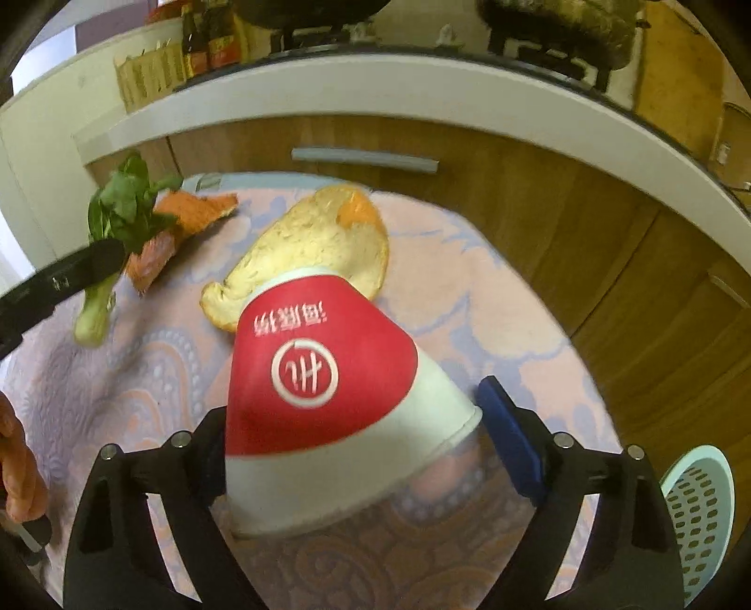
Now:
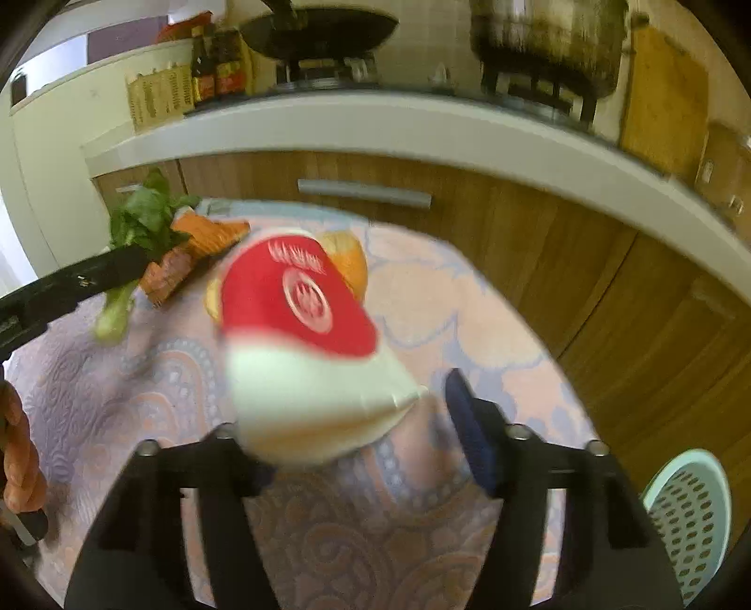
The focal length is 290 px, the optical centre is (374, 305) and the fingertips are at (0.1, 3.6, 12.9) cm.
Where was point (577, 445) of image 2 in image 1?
[609, 447]
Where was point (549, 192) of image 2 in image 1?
[568, 156]
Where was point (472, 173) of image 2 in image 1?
[483, 134]
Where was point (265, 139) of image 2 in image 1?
[258, 107]
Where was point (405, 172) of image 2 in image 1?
[409, 135]
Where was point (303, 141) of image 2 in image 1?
[298, 107]
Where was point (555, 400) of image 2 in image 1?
[577, 397]
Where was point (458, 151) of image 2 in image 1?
[466, 111]
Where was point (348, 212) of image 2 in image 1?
[346, 180]
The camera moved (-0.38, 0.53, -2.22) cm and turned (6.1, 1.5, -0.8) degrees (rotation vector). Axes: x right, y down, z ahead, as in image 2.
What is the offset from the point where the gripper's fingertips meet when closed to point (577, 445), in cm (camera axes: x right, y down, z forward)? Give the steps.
In image 1: (609, 447)
Lens distortion: too large to triangulate
Depth ≈ 11.2 cm
Right of the camera ≈ 10.8 cm
Down from the camera ≈ 7.4 cm
From the fingertips = (right, down, depth) − fingertips = (10.8, 7.4, 11.2) − (0.1, 3.6, 12.9) = (10.7, 3.8, -1.7) cm
Would closing now pinch that exact spot? no
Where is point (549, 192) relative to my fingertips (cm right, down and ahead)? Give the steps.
In image 1: (568, 156)
Lens distortion: too large to triangulate
Depth ≈ 21.3 cm
Right of the camera ≈ 15.9 cm
Down from the camera ≈ -10.3 cm
From the fingertips = (right, down, depth) − fingertips = (15.9, -10.3, 21.3) − (0.1, 3.6, 12.9) = (15.8, -13.9, 8.4) cm
Would closing now pinch that exact spot? no
